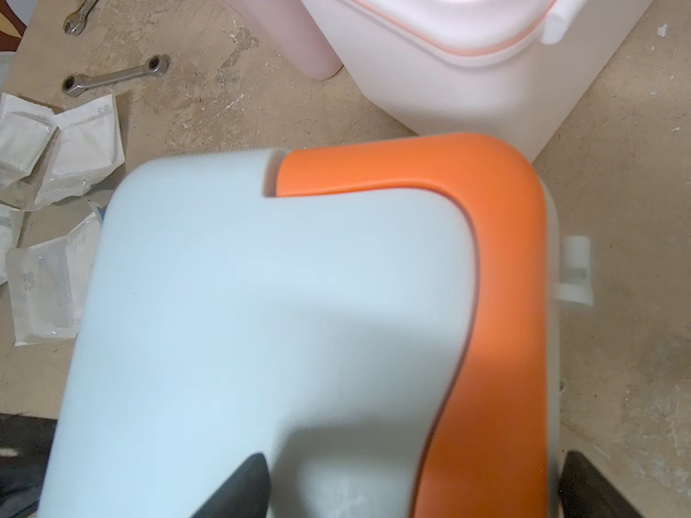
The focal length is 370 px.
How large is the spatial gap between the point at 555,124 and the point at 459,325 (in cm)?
18.9

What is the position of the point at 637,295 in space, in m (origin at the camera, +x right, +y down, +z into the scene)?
(0.169, 0.020, 0.192)

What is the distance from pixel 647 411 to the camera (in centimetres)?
17.9

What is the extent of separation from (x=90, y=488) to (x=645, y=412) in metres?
0.245

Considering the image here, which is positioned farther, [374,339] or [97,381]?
[97,381]

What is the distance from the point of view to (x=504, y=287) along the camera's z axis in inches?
3.29

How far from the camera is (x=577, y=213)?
0.215 meters

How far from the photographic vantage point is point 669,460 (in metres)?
0.171

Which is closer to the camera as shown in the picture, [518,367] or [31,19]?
[518,367]

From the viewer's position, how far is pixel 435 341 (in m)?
0.088

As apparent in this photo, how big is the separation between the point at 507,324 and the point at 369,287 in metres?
0.036

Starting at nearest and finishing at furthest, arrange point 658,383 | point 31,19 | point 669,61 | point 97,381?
point 97,381
point 658,383
point 669,61
point 31,19

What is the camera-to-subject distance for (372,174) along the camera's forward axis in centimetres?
10.5

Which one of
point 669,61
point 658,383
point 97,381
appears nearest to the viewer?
point 97,381

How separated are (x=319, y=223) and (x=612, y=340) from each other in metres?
0.189

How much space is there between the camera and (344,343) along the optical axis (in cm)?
9.9

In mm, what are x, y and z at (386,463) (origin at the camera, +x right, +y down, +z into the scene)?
(10, 45, 89)

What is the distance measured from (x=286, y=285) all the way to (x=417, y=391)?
0.151ft

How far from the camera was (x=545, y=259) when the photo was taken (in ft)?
0.274

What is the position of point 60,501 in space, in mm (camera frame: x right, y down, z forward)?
(-85, 69, 131)

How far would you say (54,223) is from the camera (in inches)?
17.12

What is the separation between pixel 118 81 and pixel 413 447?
48.3cm
